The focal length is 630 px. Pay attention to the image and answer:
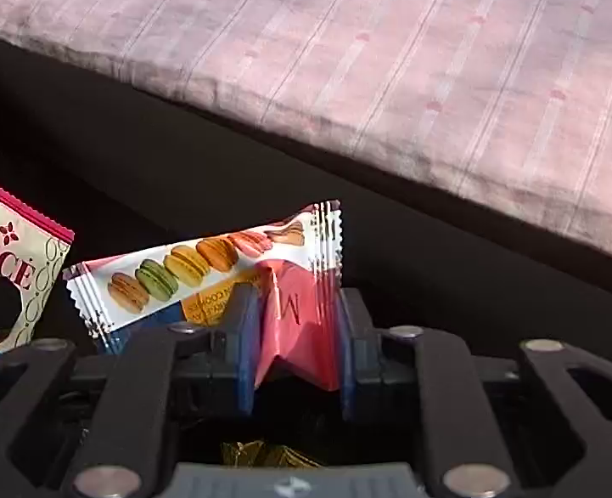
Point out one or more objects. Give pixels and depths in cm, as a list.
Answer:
- pink bed (556, 31): 24.4 cm
- gold wrapper (266, 452): 56.7 cm
- RICE wrapper (0, 251): 22.9 cm
- macaron-print wrapper (209, 274): 16.4 cm

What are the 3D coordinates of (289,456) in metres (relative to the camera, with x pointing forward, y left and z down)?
(0.561, 0.014, 0.192)

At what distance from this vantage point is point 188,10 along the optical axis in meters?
0.299

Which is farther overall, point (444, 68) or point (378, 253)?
point (378, 253)

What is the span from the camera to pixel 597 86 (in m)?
0.231

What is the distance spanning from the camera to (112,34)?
0.303 meters

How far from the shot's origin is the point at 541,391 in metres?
0.081

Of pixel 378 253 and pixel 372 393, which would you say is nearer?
pixel 372 393

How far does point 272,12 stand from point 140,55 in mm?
70

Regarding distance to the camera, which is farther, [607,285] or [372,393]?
[607,285]

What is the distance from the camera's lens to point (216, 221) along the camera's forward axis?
0.693 m

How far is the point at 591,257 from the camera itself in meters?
0.219

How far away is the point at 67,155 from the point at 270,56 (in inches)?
28.58

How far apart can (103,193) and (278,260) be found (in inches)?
38.60

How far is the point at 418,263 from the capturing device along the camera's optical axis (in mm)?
460

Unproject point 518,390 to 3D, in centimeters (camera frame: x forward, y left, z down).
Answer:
(8.8, -3.1, 2.1)

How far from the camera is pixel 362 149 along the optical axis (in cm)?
24.6

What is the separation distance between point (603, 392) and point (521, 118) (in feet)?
0.573
